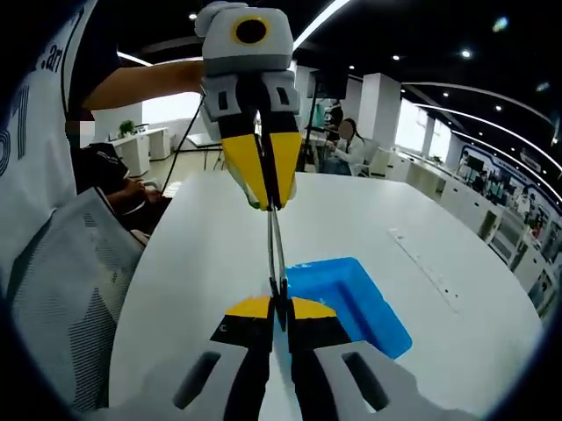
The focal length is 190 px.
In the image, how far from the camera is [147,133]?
97.13 inches

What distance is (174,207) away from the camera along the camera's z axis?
432 mm

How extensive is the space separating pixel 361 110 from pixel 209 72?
460.5cm

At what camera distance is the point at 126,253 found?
24.5 cm

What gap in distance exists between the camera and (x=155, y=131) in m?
2.777

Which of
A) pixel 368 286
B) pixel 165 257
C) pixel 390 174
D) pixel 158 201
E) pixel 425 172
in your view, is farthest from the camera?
pixel 390 174

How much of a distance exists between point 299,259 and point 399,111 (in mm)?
4661

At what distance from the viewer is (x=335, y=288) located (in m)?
0.274

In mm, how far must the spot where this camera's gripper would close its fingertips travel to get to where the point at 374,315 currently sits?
163

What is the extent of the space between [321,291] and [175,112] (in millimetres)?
4584

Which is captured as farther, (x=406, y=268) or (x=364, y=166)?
(x=364, y=166)

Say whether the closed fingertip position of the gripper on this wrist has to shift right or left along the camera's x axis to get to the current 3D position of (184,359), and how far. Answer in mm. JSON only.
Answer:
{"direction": "left", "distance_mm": 40}

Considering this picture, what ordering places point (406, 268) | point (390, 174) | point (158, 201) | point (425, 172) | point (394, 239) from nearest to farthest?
point (406, 268) → point (394, 239) → point (158, 201) → point (425, 172) → point (390, 174)

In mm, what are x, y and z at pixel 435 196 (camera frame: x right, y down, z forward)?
(2730, -317, 2502)

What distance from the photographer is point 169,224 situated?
0.365m

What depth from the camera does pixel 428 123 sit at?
3775 mm

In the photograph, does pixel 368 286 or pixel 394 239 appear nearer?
pixel 368 286

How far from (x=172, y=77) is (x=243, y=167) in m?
0.213

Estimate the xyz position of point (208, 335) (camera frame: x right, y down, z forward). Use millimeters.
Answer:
(-93, 152, 182)

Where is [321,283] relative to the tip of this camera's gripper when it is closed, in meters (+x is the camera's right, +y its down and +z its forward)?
(0.056, 0.047, 0.147)

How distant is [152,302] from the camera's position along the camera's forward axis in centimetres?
19.8

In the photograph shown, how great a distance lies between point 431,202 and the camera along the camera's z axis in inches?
29.26

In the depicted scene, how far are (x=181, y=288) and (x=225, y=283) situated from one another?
0.233 feet

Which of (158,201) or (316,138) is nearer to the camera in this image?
(158,201)

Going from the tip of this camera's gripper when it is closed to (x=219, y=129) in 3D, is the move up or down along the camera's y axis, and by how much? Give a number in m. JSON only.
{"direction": "up", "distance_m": 0.118}

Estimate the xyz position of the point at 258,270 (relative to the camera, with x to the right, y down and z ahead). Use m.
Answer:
(-0.041, 0.093, 0.296)

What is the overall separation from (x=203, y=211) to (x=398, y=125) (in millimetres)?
5031
